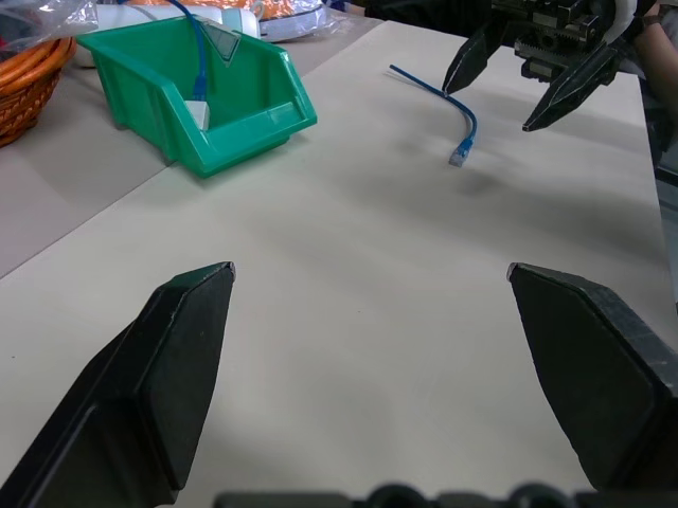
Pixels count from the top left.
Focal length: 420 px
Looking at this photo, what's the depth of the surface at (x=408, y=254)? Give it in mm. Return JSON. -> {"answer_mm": 276}
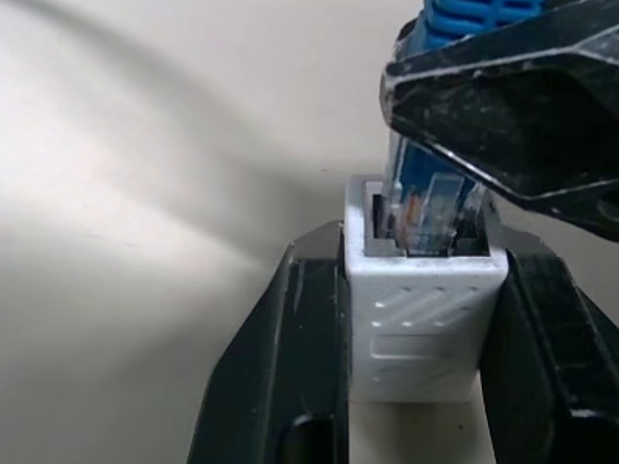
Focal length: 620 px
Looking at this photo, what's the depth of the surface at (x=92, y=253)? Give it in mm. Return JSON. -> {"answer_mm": 111}
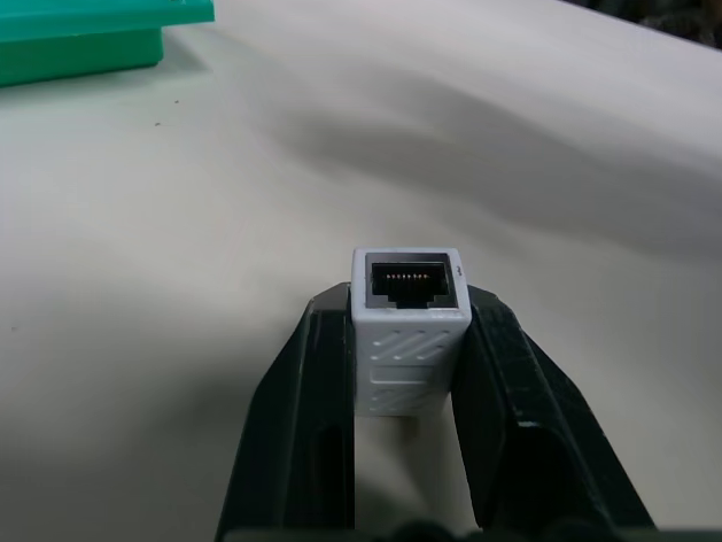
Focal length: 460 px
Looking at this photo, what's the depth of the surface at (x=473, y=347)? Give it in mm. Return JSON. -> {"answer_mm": 75}
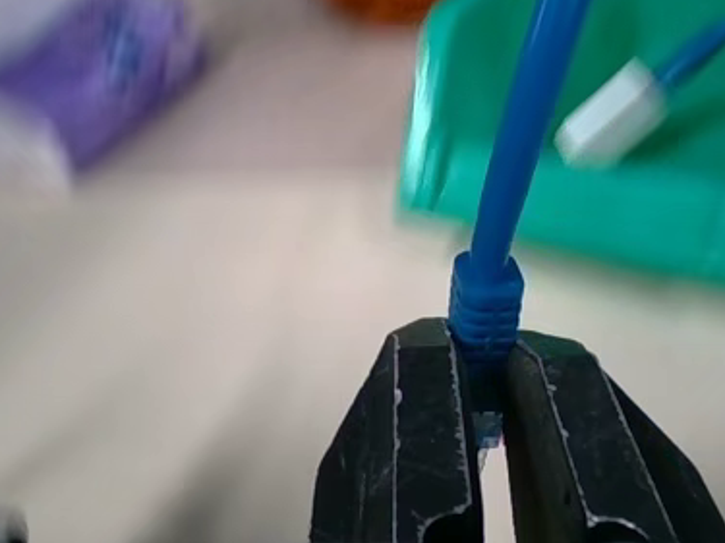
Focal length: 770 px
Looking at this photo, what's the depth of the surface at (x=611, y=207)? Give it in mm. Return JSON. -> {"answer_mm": 212}
